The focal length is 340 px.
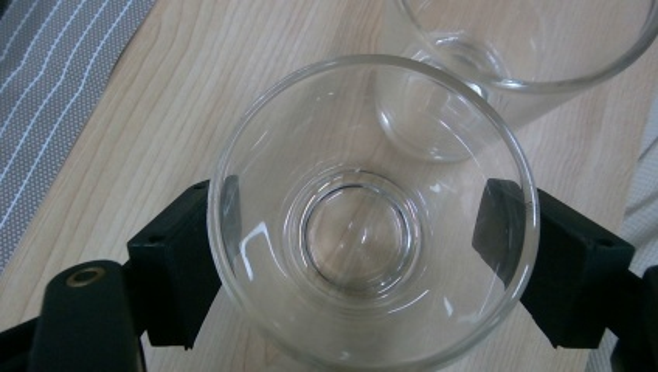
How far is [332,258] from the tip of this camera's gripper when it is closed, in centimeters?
5.2

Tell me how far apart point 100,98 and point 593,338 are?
0.224m

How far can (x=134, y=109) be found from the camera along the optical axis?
0.177 meters

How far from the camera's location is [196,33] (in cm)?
18.4

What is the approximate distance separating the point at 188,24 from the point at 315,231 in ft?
0.441

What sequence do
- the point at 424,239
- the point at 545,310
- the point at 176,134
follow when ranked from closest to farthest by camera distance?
the point at 545,310 < the point at 424,239 < the point at 176,134

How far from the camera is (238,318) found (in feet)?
0.508

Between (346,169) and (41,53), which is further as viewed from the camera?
(41,53)

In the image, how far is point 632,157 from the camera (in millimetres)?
159

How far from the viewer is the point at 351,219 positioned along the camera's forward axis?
0.161 meters

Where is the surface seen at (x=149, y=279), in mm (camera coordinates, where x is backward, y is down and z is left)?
(-68, 19, 36)

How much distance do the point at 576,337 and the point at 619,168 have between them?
12.9cm

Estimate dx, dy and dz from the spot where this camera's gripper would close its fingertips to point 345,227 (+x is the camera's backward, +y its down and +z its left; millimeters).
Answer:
(-47, 12, 2)

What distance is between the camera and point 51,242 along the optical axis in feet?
0.545

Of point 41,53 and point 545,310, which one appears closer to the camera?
point 545,310

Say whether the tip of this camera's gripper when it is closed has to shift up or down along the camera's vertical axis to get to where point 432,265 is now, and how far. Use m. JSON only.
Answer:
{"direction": "down", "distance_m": 0.027}

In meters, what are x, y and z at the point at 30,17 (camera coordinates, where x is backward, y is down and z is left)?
(-0.190, -0.096, 0.169)

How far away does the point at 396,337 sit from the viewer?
0.131 metres

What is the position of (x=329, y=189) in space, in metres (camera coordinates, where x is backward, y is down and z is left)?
(-0.163, 0.002, 0.000)

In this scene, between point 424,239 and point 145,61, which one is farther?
point 145,61

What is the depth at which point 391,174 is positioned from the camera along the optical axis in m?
0.161

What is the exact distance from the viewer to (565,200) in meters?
0.157

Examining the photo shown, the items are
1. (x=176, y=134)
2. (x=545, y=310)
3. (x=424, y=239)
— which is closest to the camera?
(x=545, y=310)

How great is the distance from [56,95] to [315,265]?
0.167m

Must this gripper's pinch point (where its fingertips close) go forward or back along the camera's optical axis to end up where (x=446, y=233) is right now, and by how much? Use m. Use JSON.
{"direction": "forward", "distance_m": 0.029}

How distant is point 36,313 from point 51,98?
111 millimetres
